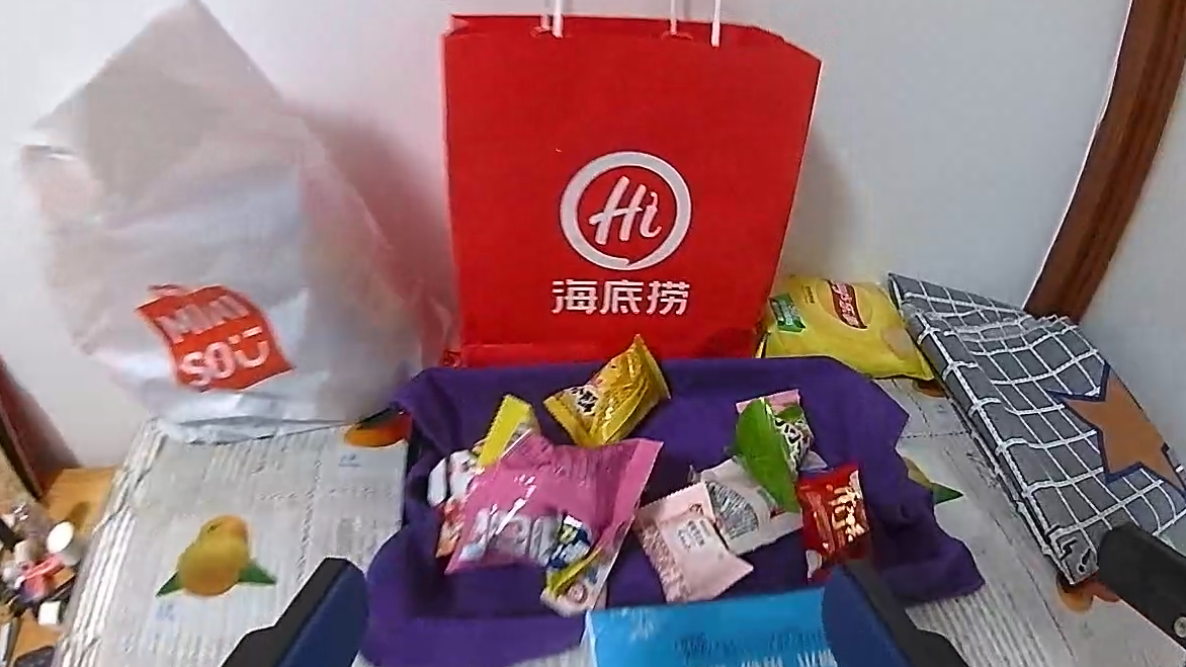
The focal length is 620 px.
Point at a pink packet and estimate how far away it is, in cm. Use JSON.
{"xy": [518, 505], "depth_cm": 31.6}
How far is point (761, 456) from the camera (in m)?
0.374
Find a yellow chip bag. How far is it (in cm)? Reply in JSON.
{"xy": [614, 400], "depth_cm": 42.4}
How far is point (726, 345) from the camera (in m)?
0.465
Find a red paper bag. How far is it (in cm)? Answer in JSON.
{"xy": [625, 162], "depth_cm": 36.3}
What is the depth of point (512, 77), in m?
0.315
